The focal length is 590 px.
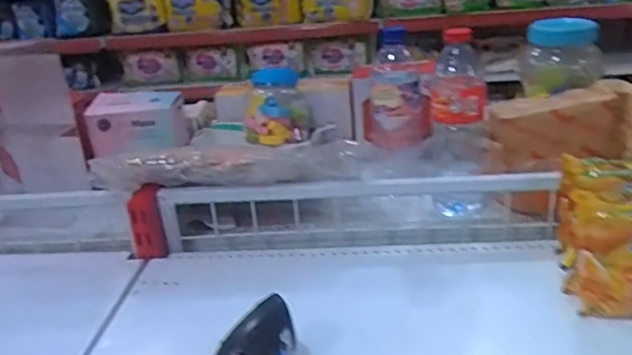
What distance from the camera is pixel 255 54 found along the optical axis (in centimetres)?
183.1

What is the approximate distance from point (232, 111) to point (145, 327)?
0.438m

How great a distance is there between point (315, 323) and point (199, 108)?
541mm

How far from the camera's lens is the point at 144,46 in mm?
1906

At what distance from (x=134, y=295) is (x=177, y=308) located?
0.189ft

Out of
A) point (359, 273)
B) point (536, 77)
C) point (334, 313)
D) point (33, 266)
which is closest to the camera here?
point (334, 313)

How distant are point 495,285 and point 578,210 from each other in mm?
120

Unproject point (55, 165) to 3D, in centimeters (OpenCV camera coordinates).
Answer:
(-40.3, -1.8, 91.9)

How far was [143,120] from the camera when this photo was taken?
86.9 cm

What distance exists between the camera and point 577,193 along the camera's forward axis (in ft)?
1.850

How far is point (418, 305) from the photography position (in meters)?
0.580

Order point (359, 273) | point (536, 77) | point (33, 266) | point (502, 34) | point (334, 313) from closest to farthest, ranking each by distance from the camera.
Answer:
point (334, 313) → point (359, 273) → point (33, 266) → point (536, 77) → point (502, 34)

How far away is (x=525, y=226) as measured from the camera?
715mm

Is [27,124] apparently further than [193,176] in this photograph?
Yes

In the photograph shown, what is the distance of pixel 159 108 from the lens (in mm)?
863

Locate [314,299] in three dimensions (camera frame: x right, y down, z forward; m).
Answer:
(-0.001, 0.127, 0.619)

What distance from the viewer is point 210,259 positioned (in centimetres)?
70.1

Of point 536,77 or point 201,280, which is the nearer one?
point 201,280

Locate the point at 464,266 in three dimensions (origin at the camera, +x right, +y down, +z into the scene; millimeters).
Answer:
(163, 97, 651)

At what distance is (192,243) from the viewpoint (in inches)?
29.40

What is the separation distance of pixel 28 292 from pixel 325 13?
1.279m

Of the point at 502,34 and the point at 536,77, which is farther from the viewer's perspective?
the point at 502,34

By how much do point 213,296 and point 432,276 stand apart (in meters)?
0.234
